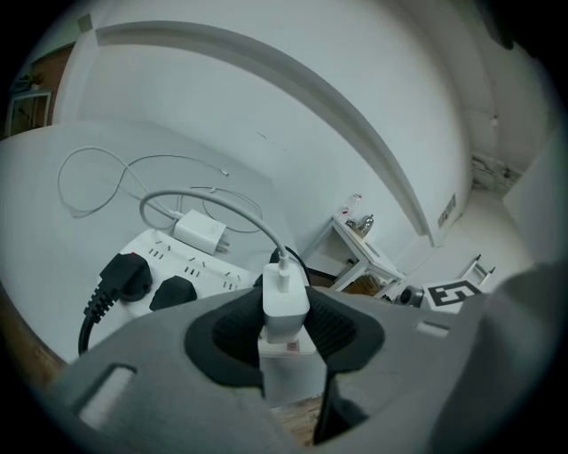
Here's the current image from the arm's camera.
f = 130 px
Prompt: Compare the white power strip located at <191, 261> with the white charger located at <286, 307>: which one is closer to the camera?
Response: The white charger, I think.

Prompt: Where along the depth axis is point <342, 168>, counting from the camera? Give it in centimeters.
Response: Approximately 99.8 cm.

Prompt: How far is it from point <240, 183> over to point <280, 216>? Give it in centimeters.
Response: The distance is about 21.1 cm.

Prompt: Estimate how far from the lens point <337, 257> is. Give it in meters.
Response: Around 1.529 m.

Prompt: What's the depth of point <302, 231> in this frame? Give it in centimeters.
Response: Estimated at 126.0 cm.

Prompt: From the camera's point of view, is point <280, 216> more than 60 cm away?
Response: No.

